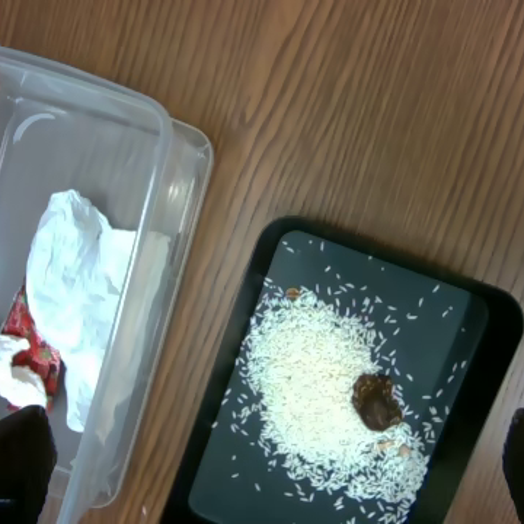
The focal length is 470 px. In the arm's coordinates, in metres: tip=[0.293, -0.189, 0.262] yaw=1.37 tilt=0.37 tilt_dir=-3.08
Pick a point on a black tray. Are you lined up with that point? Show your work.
Black tray: at (489, 315)
Where the gripper would land: (314, 280)
Error right in the picture ≈ 0.131 m
Error up in the picture ≈ -0.024 m
Picture right, in the arm's axes = (cos(yaw), sin(yaw)) = (cos(1.37), sin(1.37)) = (0.199, 0.980)
Picture up, in the arm's axes = (-sin(yaw), cos(yaw)) = (-0.980, 0.199)
Move = error right × picture right + error up × picture up = 0.131 × (0.199, 0.980) + (-0.024) × (-0.980, 0.199) = (0.050, 0.124) m
Goal = tip + move = (0.293, -0.189) + (0.050, 0.124) = (0.343, -0.065) m
Distance to move = √(0.050² + 0.124²) = 0.134 m
Lined up (within 0.02 m)? 0.134 ≥ 0.02, so no
